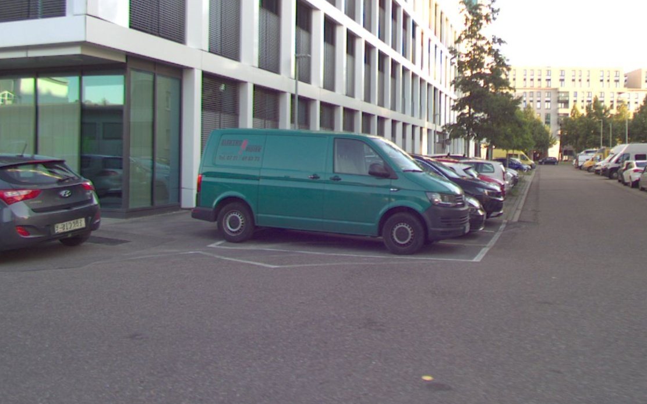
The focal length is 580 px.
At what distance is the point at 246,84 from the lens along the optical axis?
1693cm

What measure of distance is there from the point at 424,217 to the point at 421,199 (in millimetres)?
411

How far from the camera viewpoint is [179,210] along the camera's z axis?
14.6m

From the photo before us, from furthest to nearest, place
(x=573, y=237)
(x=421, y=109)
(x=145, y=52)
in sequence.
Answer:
1. (x=421, y=109)
2. (x=145, y=52)
3. (x=573, y=237)

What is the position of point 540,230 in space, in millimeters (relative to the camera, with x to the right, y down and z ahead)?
(5127, 654, 13347)

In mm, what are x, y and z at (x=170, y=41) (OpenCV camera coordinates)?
(-3459, -3571, 13383)

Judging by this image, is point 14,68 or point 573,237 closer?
point 573,237

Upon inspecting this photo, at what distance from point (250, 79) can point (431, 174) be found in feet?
30.0

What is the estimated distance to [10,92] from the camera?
76930 millimetres

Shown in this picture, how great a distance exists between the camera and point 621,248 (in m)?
9.86

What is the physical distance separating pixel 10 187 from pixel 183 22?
7.45 m

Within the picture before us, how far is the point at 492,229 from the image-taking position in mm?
13416

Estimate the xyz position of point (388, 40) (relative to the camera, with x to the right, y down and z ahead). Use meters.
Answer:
(3.63, -8.77, 31.65)

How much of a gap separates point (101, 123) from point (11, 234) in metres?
28.7

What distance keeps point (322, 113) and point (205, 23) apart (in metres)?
9.20

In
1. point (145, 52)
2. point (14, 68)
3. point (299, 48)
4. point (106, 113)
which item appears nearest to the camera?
point (145, 52)

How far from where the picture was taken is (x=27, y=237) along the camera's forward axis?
834cm

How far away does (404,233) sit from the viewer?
9.09 metres

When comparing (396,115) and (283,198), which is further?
(396,115)

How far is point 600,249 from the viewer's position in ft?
32.3

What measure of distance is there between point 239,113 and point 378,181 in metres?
8.75

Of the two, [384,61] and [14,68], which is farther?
[384,61]

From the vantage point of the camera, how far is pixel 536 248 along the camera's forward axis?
396 inches
